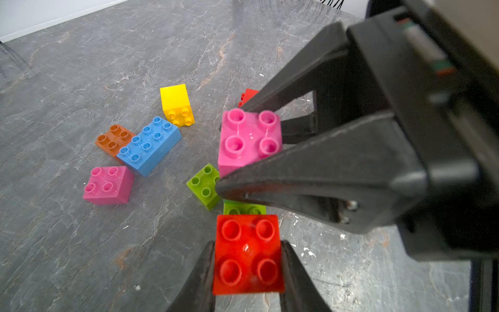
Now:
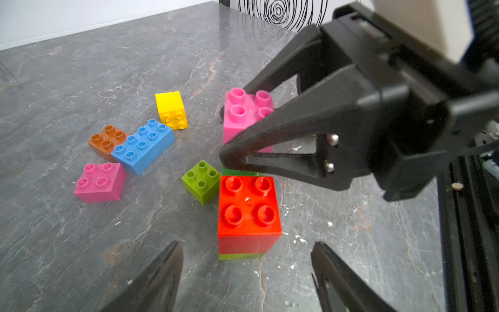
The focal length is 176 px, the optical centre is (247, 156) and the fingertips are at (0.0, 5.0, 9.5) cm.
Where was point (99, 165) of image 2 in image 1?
[105, 168]
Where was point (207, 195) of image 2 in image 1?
[211, 203]
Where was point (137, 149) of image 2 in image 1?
[142, 151]
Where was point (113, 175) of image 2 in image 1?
[119, 180]
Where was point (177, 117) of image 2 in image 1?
[183, 114]
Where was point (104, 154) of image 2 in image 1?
[110, 155]
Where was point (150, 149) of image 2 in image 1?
[155, 151]
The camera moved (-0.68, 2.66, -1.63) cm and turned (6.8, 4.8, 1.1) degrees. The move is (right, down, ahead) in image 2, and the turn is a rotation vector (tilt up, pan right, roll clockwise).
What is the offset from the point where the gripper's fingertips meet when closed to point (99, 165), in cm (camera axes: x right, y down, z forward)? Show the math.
In image 1: (105, 168)
Lens distortion: small
With the camera's turn undone = (105, 168) rotated by (-6.8, -4.8, -1.1) degrees = (77, 194)
Disparity in y = 194 − 165 = 29 px
Pixels from centre = 194 − 156 = 38 px
Depth = (focal length × move down − pixels from centre × move ahead) ÷ disparity = (176 × 2.66 − 38 × (-1.63)) ÷ 29 = (468.16 − (-61.94)) ÷ 29 = 530.1 ÷ 29 = 18.3 cm
Right of the camera ≈ -15.5 cm
Down from the camera ≈ 0.8 cm
From the fingertips = (right, down, depth) − fingertips = (-15.5, 0.8, 18.3) − (0.0, 5.0, 9.5) = (-15.5, -4.2, 8.8) cm
Would closing now pinch that exact spot? no
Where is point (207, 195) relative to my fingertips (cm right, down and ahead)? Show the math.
In image 1: (211, 203)
Lens distortion: small
With the camera's turn undone = (211, 203) rotated by (-6.8, -4.8, -1.1) degrees = (195, 228)
Disparity in y = 228 − 195 = 33 px
Pixels from centre = 228 − 156 = 72 px
Depth = (focal length × move down − pixels from centre × move ahead) ÷ disparity = (176 × 2.66 − 72 × (-1.63)) ÷ 33 = (468.16 − (-117.36)) ÷ 33 = 585.52 ÷ 33 = 17.7 cm
Right of the camera ≈ -4.1 cm
Down from the camera ≈ 3.6 cm
From the fingertips = (right, down, depth) − fingertips = (-4.1, 3.6, 17.7) − (0.0, 5.0, 9.5) = (-4.1, -1.4, 8.2) cm
Would closing now pinch that exact spot? no
